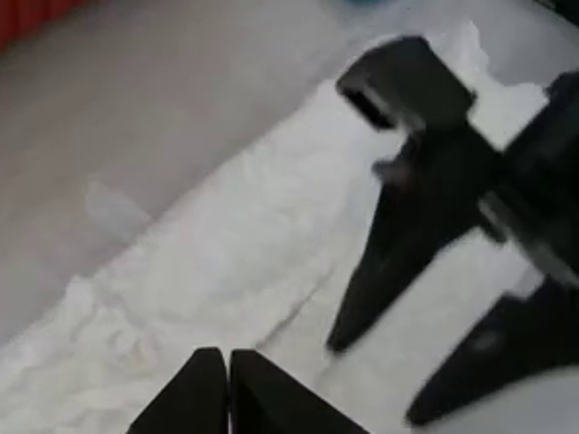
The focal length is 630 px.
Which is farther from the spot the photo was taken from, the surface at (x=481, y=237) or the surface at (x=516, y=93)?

The surface at (x=516, y=93).

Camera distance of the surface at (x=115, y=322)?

380 mm.

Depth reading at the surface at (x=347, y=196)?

516 mm.

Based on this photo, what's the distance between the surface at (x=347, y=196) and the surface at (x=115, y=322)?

220 mm.

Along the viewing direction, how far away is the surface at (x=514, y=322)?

274 mm.

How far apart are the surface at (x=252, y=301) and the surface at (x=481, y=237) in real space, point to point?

201 mm.

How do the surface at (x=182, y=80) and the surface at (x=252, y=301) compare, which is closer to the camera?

The surface at (x=252, y=301).

